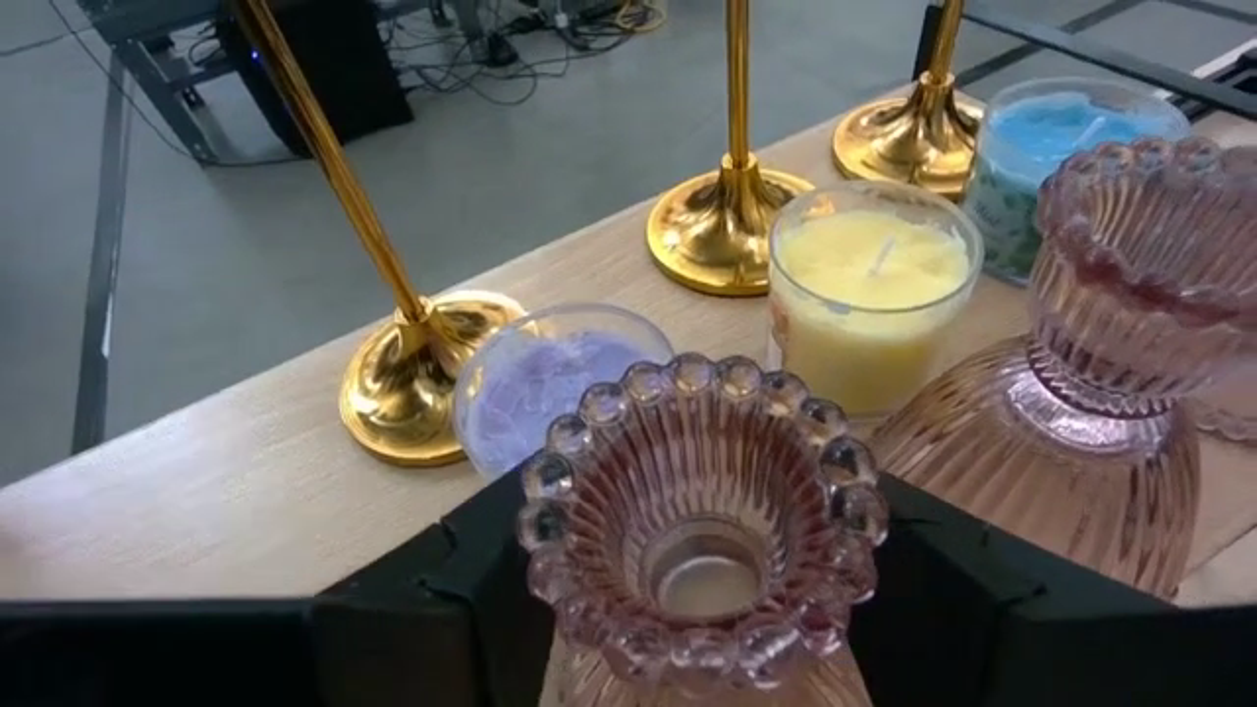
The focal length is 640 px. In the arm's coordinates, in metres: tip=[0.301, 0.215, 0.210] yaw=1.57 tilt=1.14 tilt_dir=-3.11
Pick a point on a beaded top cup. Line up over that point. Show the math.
Beaded top cup: pixel (704, 517)
Going straight down, the gripper lands at: (695, 608)
Offset right in the image ≈ 0.000 m
Offset up in the image ≈ -0.018 m, after correcting for the viewing angle (in raw pixels, the point is above the landing spot)
Image right, in the arm's axes = (cos(yaw), sin(yaw)) = (cos(1.57), sin(1.57)) = (0.001, 1.000)
Image up, in the arm's axes = (-sin(yaw), cos(yaw)) = (-1.000, 0.001)
Move = offset right × image right + offset up × image up = 0.000 × (0.001, 1.000) + (-0.018) × (-1.000, 0.001) = (0.018, 0.000) m
New position = tip + move = (0.301, 0.215) + (0.018, 0.000) = (0.319, 0.215) m
Length of the move = √(0.018² + 0.000²) = 0.018 m
Lined up before the move (within 0.02 m)? 0.018 < 0.02, so yes
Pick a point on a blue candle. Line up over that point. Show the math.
Blue candle: pixel (1053, 116)
Going straight down, the gripper lands at: (695, 608)
Offset right in the image ≈ 0.120 m
Offset up in the image ≈ 0.128 m
Image right, in the arm's axes = (cos(yaw), sin(yaw)) = (cos(1.57), sin(1.57)) = (0.001, 1.000)
Image up, in the arm's axes = (-sin(yaw), cos(yaw)) = (-1.000, 0.001)
Move = offset right × image right + offset up × image up = 0.120 × (0.001, 1.000) + 0.128 × (-1.000, 0.001) = (-0.128, 0.120) m
New position = tip + move = (0.301, 0.215) + (-0.128, 0.120) = (0.173, 0.335) m
Length of the move = √((-0.128)² + 0.120²) = 0.175 m
Lined up before the move (within 0.02 m)? 0.175 ≥ 0.02, so no
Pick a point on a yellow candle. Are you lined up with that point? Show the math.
Yellow candle: pixel (871, 277)
Going straight down, the gripper lands at: (695, 608)
Offset right in the image ≈ 0.049 m
Offset up in the image ≈ 0.066 m
Image right, in the arm's axes = (cos(yaw), sin(yaw)) = (cos(1.57), sin(1.57)) = (0.001, 1.000)
Image up, in the arm's axes = (-sin(yaw), cos(yaw)) = (-1.000, 0.001)
Move = offset right × image right + offset up × image up = 0.049 × (0.001, 1.000) + 0.066 × (-1.000, 0.001) = (-0.066, 0.049) m
New position = tip + move = (0.301, 0.215) + (-0.066, 0.049) = (0.235, 0.264) m
Length of the move = √((-0.066)² + 0.049²) = 0.082 m
Lined up (within 0.02 m)? 0.082 ≥ 0.02, so no
